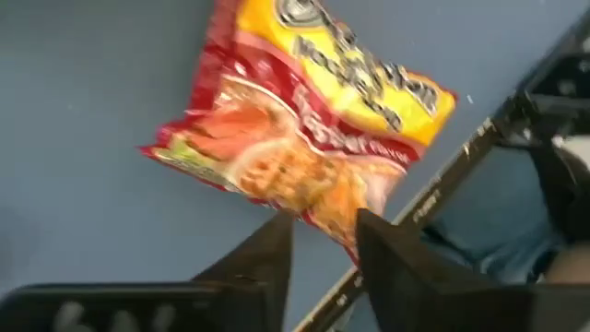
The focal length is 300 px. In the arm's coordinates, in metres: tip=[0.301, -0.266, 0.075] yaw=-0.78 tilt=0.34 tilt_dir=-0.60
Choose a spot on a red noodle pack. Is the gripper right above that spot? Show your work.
Red noodle pack: at (304, 138)
Where the gripper would land: (304, 199)
Offset right in the picture: about 0.002 m
Offset up in the picture: about 0.027 m
Picture right, in the arm's axes = (cos(yaw), sin(yaw)) = (cos(-0.78), sin(-0.78)) = (0.711, -0.703)
Picture up, in the arm's axes = (-sin(yaw), cos(yaw)) = (0.703, 0.711)
Move = offset right * picture right + offset up * picture up = 0.002 * (0.711, -0.703) + 0.027 * (0.703, 0.711) = (0.020, 0.018) m
New position = tip + move = (0.301, -0.266) + (0.020, 0.018) = (0.321, -0.248) m
Distance to move = sqrt(0.020^2 + 0.018^2) = 0.027 m
Lined up (within 0.02 m)? 0.027 >= 0.02, so no
